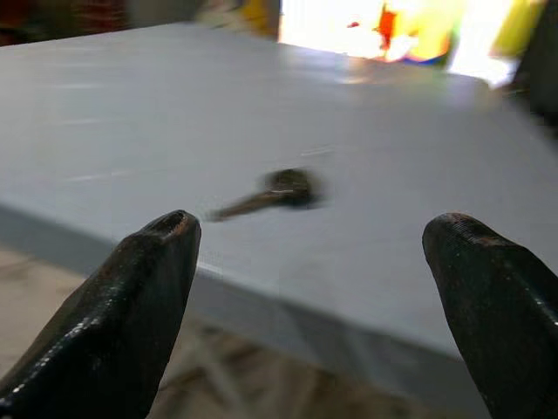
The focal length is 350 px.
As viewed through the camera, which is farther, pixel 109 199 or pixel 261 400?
pixel 261 400

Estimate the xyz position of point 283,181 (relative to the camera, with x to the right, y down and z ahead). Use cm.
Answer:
(0.4, -1.4, 21.3)

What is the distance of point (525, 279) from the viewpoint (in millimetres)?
65

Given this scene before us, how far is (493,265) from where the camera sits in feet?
0.236

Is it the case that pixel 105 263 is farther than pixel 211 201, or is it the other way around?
pixel 211 201

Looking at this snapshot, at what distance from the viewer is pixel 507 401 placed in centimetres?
6.8

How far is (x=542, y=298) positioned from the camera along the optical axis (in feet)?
0.203

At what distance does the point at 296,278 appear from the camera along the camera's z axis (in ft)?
0.533

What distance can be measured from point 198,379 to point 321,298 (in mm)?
791

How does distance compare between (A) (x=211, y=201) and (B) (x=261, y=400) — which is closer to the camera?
(A) (x=211, y=201)

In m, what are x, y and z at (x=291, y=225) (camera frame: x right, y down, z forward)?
(0.008, 0.012, 0.193)

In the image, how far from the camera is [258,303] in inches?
6.27

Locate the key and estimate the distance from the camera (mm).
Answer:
(269, 191), 211 mm

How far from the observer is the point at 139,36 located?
67.1 centimetres

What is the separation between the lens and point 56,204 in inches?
7.79

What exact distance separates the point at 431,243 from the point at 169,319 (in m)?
0.072

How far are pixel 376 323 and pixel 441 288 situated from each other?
0.058 metres

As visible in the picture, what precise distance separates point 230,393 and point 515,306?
858mm
